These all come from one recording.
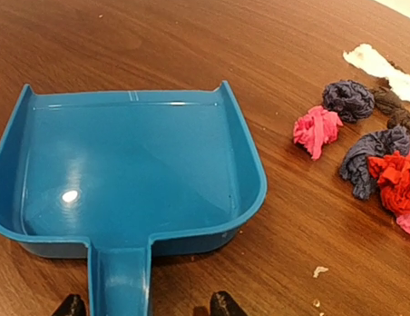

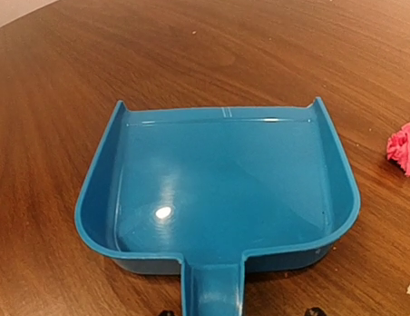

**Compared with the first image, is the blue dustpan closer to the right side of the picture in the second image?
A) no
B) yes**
B

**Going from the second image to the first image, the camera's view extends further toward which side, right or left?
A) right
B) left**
A

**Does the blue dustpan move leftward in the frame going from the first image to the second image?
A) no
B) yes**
A

